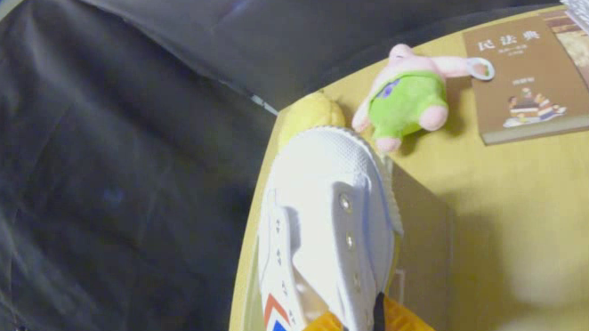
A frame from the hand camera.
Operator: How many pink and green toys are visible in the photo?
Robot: There is one pink and green toy.
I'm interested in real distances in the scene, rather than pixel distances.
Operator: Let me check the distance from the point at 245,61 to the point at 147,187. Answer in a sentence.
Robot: Measured in 3D, the distance from the point at 245,61 to the point at 147,187 is 50.4 cm.
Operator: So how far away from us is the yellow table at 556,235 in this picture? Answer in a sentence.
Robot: The photo places the yellow table at 556,235 at a depth of 22.2 cm.
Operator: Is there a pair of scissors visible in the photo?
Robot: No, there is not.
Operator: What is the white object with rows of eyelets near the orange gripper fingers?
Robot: It is a white shoe.
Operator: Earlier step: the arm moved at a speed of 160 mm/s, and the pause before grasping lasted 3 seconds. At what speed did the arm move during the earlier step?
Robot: The arm moved at 160 mm/s.
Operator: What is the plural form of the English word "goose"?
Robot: Geese.
